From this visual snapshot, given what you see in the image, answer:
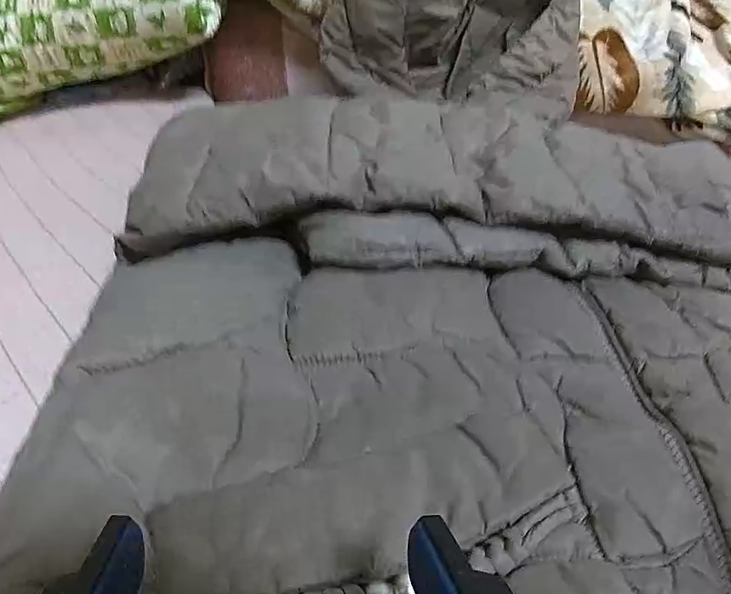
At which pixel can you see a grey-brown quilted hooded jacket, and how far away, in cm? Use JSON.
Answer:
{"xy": [452, 374], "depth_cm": 20.1}

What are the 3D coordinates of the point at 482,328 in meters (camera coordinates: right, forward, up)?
(0.052, 0.229, -0.013)

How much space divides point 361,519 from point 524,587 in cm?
5.5

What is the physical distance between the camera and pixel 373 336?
21.7cm

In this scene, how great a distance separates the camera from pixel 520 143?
0.318m

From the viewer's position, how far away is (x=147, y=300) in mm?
227

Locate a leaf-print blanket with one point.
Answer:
[682,34]

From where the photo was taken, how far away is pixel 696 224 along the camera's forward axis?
0.288 metres

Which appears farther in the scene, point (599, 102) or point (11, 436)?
point (599, 102)

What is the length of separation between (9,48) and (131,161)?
0.236m

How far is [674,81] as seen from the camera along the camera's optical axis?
541 millimetres

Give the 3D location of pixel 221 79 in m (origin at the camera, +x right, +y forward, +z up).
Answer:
(-0.165, 0.596, 0.275)

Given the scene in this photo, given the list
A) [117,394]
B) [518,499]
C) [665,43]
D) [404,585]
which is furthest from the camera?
[665,43]

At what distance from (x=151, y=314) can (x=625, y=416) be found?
0.207 metres

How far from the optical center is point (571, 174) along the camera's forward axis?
11.64 inches

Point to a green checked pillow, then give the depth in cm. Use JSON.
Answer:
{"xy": [26, 34], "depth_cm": 43.6}

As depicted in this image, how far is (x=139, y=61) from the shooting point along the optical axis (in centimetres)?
51.0

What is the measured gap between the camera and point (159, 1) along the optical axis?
1.449 ft

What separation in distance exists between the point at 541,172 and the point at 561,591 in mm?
227

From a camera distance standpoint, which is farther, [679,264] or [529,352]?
[679,264]
